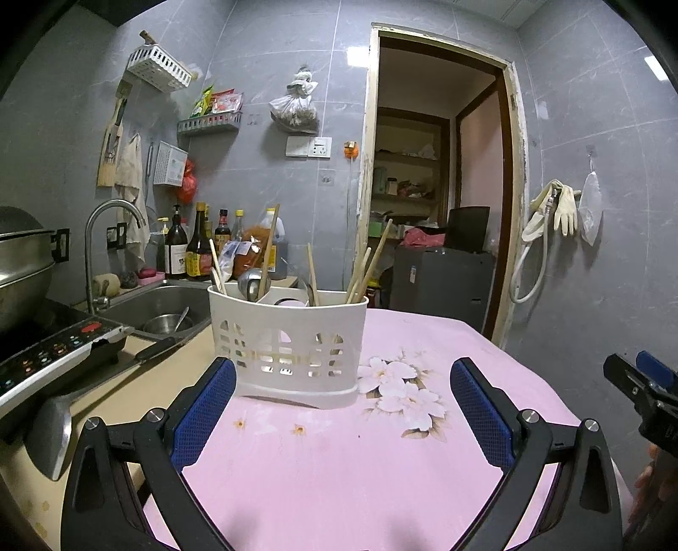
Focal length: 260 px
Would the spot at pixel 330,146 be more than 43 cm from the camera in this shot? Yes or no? yes
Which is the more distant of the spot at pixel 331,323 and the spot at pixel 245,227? the spot at pixel 245,227
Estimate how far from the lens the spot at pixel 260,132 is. ~86.5 cm
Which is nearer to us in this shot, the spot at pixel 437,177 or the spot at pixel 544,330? the spot at pixel 544,330
